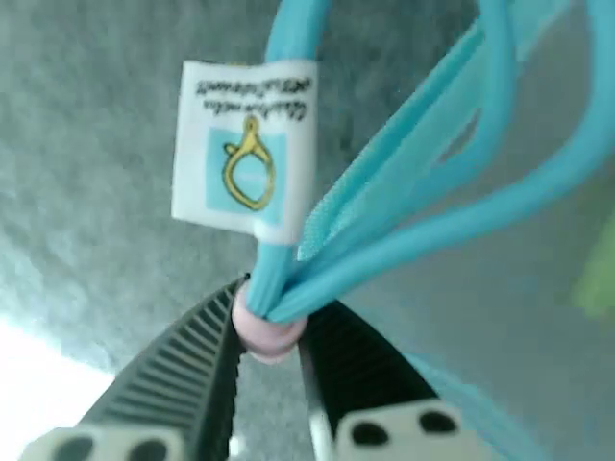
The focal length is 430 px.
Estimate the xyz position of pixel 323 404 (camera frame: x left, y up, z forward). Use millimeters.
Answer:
(-3, -33, 84)

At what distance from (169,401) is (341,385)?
1.30 inches

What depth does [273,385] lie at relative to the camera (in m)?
0.201

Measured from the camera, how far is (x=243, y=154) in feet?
0.279

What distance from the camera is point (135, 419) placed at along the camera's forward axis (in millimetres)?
77

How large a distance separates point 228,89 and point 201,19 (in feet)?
0.289

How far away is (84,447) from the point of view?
70mm

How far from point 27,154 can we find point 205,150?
131 millimetres

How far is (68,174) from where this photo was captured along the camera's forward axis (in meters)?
0.179

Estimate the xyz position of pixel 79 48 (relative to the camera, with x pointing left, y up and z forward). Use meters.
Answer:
(0.085, 0.070, 0.162)

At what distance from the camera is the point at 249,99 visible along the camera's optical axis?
0.083 m

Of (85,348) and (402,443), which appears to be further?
(85,348)

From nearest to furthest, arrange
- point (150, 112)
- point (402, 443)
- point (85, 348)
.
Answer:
1. point (402, 443)
2. point (150, 112)
3. point (85, 348)

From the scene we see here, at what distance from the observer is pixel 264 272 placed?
0.311 ft

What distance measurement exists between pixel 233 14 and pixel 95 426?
0.446ft

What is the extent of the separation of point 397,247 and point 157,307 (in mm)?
138

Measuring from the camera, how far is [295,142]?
81 mm

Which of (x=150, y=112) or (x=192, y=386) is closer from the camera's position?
(x=192, y=386)

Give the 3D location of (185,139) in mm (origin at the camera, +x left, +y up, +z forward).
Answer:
(24, 19, 88)

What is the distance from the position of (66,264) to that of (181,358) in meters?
0.130

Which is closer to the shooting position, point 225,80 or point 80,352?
point 225,80

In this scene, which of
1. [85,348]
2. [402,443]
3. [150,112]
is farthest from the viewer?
[85,348]

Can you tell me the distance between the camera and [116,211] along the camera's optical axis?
182 millimetres
